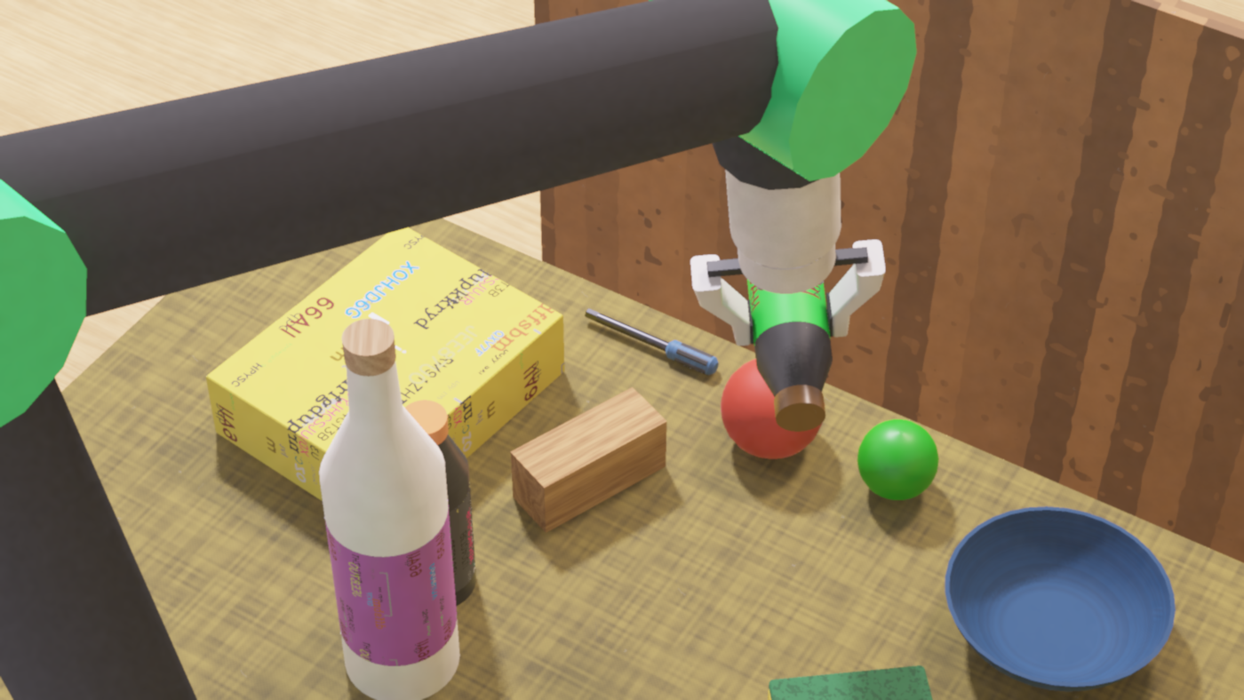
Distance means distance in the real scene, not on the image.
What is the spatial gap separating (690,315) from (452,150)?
1302mm

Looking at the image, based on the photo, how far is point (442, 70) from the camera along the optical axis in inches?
40.88

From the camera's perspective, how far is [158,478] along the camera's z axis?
1.661 m

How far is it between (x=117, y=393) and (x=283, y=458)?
0.157 meters

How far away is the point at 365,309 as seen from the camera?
1.696 meters

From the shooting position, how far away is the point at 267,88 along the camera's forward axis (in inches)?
38.81

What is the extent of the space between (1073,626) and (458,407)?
0.446m

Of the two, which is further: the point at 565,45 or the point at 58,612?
the point at 565,45

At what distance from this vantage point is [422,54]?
41.25 inches

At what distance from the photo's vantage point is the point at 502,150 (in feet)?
3.449

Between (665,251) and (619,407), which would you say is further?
(665,251)

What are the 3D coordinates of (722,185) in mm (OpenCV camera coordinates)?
(94, -153, 2177)

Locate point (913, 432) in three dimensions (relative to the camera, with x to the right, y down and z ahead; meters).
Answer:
(0.201, 0.057, 1.617)

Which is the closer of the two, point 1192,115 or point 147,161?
point 147,161

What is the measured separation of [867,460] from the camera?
1.620 m

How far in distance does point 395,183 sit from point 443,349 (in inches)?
26.14

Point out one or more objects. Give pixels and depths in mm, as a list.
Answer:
- bottle (793, 353): 1400 mm
- block (588, 459): 1610 mm

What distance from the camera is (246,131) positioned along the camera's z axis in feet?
3.138
